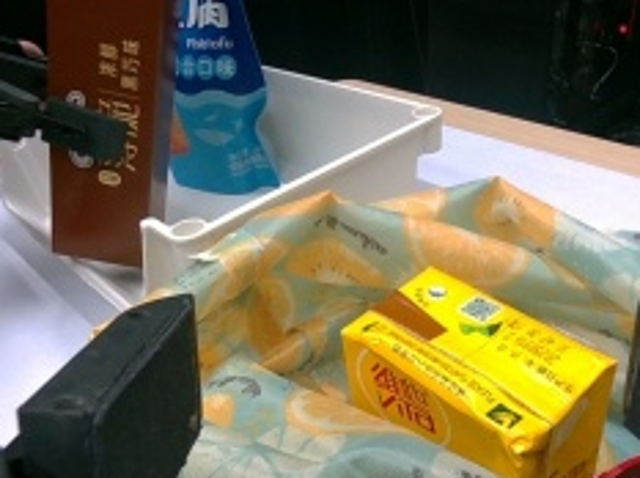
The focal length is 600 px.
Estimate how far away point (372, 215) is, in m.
0.233
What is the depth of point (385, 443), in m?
0.134
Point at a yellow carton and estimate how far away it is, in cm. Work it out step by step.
Pixel: (468, 372)
Endpoints: (361, 319), (599, 440)
Apparent span = √((599 - 361)² + (440 - 319)²) = 267 px
Actual span ≈ 7.2 cm
Depth = focal length × actual span / apparent span = 600 × 7.2 / 267 = 16.2 cm
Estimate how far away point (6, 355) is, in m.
0.344
